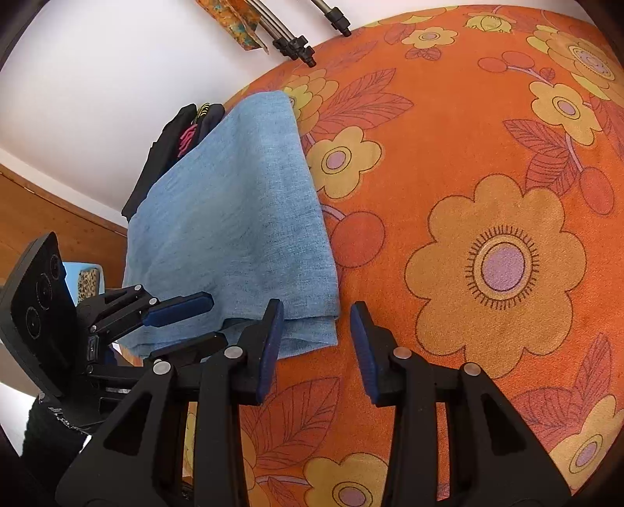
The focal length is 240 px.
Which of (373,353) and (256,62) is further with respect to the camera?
(256,62)

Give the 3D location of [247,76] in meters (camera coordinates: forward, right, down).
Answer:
(0.388, -0.136, -0.352)

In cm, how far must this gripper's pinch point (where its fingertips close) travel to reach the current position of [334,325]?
1.4

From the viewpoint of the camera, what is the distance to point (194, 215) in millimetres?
234

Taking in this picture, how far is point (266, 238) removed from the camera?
0.513 feet

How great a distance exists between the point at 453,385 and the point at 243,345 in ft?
0.242

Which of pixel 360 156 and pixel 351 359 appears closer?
pixel 351 359

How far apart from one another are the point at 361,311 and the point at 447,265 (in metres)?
0.052

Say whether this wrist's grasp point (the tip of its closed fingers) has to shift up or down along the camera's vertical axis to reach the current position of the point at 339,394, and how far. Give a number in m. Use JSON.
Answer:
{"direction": "down", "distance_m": 0.048}

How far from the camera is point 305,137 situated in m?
0.218

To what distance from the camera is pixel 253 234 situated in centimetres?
16.4

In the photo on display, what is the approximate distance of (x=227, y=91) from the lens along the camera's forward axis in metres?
0.427

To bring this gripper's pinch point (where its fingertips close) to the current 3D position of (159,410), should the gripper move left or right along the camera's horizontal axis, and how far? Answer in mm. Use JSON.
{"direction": "left", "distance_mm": 40}

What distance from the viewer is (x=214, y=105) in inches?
15.81

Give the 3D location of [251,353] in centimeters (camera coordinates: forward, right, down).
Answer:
(7.3, -2.1, 3.5)

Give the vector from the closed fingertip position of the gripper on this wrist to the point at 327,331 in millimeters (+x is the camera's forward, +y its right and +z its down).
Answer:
(2, 7, 11)

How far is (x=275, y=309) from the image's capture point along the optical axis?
10.0 cm

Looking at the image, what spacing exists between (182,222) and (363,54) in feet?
0.976

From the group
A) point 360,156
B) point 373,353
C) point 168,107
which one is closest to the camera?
point 373,353

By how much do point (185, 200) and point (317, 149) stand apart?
0.544ft

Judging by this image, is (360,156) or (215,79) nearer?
(360,156)

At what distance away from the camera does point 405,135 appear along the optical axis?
15.2 cm

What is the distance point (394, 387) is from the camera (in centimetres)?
6.3

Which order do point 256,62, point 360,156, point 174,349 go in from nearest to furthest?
point 174,349 → point 360,156 → point 256,62

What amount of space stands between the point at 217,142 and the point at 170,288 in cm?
16.7

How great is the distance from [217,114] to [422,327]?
1.616 ft

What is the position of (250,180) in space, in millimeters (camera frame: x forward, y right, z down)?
(178, -49, -52)
